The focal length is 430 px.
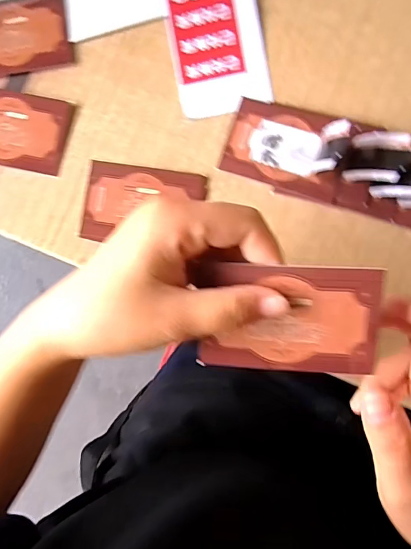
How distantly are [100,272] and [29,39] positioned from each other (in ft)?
0.730

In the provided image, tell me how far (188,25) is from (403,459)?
297 millimetres

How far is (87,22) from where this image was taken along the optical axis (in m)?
0.305

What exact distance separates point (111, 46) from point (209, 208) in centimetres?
19.9

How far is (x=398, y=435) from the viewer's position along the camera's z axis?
0.581 ft

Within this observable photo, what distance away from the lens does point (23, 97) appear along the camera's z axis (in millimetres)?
309

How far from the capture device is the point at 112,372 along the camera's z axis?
1070mm

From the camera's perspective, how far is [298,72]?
293mm

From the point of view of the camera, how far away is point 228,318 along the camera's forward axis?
0.595 feet

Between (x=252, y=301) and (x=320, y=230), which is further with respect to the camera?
(x=320, y=230)

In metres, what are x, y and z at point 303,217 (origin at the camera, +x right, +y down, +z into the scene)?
(0.068, -0.040, 0.294)

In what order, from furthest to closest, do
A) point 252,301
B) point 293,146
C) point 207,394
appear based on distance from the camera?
point 207,394 → point 293,146 → point 252,301

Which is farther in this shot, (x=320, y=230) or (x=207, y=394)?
(x=207, y=394)

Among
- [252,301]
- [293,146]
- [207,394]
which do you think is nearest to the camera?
[252,301]

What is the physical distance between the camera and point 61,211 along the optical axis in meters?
0.309

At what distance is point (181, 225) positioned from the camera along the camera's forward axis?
0.575 ft

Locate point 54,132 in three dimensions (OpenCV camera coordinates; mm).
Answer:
(-110, -103, 308)

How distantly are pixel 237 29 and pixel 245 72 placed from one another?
0.031m

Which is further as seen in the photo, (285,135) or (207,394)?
(207,394)

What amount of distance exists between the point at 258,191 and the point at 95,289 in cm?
15.1

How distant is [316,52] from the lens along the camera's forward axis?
291 mm

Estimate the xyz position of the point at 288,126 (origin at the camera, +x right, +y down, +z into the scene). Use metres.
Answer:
(0.057, -0.102, 0.288)

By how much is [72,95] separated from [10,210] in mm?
94
